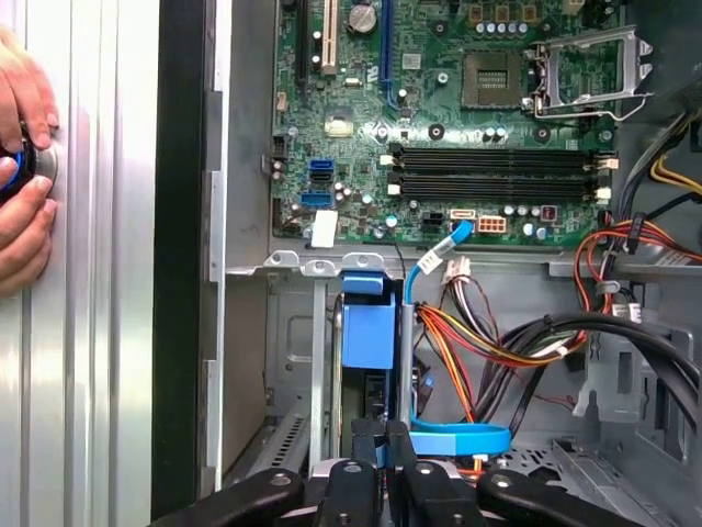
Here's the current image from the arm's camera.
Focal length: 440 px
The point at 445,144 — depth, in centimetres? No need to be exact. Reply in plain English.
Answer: The range from the camera to the point at 445,144 is 31 cm.
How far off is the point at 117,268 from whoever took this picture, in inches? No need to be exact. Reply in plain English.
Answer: From where the picture was taken, the point at 117,268 is about 14 in away.
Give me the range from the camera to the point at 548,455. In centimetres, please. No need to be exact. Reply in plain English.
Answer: The point at 548,455 appears at a camera distance of 31 cm.
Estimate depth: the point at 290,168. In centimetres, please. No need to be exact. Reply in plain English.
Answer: Looking through the camera, the point at 290,168 is about 32 cm away.
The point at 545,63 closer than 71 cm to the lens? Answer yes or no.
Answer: Yes.
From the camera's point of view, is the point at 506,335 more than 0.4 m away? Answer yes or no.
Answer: No.
